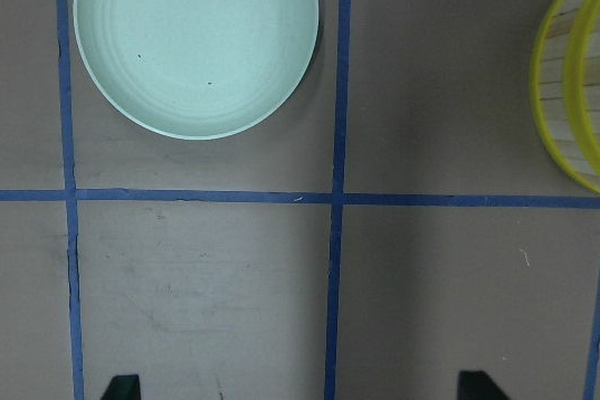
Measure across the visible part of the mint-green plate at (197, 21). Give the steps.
True span ≈ 19.7 cm
Opposite edges: (76, 34), (316, 34)
Apparent span = 316 − 76 = 240 px
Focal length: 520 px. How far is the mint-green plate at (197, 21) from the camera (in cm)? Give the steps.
Distance from the camera = focal length × true span / apparent span = 520 × 19.7 / 240 = 42.7 cm
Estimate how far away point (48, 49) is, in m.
0.451
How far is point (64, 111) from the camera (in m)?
0.460
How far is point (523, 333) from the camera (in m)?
0.474
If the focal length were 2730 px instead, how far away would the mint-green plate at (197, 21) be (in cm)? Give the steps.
Distance from the camera = focal length × true span / apparent span = 2730 × 19.7 / 240 = 224.1 cm
